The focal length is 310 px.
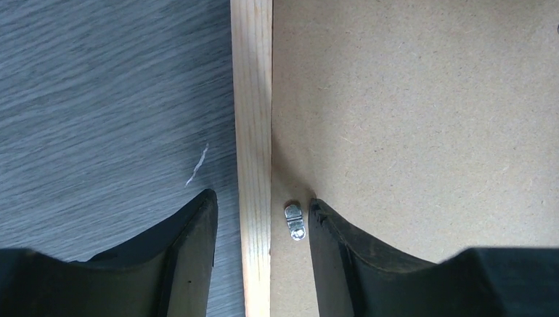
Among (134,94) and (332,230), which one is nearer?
(332,230)

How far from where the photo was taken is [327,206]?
129mm

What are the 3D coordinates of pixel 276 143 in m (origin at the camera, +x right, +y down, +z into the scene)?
(-0.002, -0.006, 0.138)

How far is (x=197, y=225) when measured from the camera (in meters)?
0.103

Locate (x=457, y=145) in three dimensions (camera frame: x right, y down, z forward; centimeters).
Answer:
(8.1, -0.6, 14.5)

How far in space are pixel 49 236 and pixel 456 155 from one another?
0.675 ft

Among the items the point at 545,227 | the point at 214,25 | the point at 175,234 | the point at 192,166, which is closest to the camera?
the point at 175,234

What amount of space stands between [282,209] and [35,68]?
118mm

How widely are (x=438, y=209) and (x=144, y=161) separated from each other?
0.148 m

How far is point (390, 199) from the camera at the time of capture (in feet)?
0.519

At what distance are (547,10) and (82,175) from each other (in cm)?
20.1

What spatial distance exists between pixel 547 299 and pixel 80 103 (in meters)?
0.147

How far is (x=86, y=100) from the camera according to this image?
124 millimetres

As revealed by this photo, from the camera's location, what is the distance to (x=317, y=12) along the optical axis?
0.372ft

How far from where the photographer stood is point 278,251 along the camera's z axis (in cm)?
16.9

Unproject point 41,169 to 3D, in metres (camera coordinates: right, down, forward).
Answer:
(-0.107, 0.005, 0.137)

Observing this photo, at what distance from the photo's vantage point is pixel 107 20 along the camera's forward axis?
11.1cm

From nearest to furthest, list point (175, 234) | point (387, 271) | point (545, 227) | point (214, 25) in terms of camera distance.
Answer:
point (387, 271), point (175, 234), point (214, 25), point (545, 227)

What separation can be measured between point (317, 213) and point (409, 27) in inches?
3.06

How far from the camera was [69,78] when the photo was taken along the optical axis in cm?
11.9

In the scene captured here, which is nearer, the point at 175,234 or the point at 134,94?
the point at 175,234

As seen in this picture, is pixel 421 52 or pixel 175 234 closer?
pixel 175 234

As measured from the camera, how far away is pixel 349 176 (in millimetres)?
149
